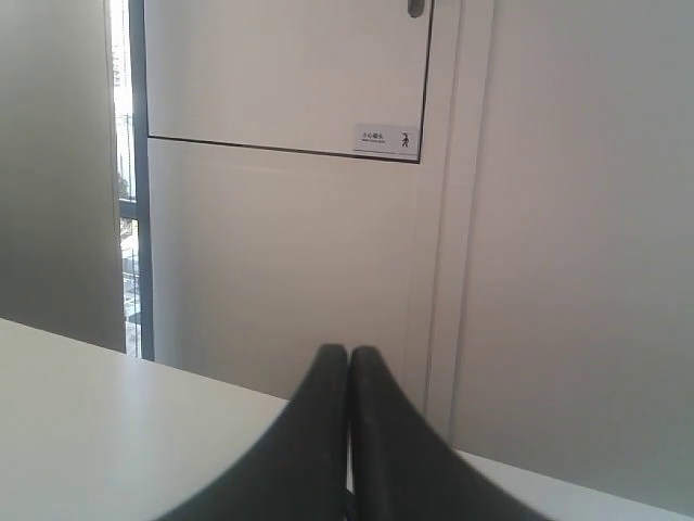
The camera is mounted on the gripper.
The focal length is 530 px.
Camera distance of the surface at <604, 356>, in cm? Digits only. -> 103.1
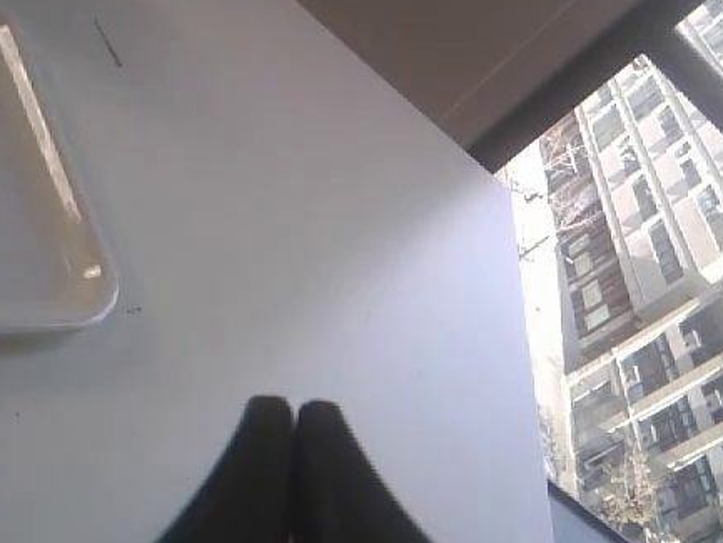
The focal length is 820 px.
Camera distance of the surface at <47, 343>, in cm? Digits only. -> 29.9
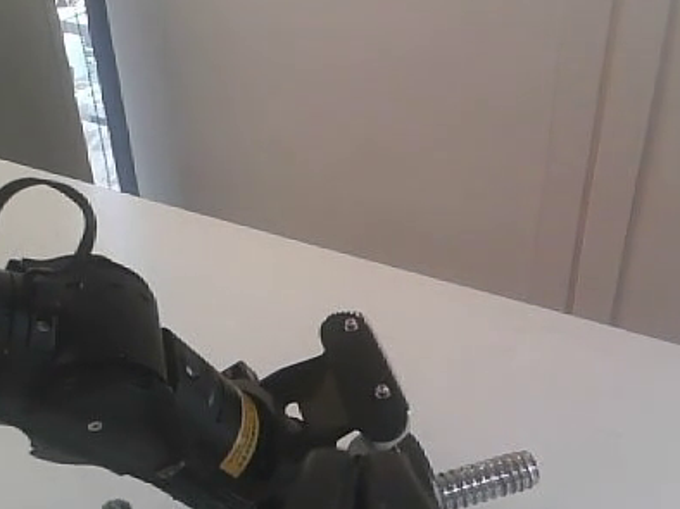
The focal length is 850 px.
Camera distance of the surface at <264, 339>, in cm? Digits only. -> 71.5
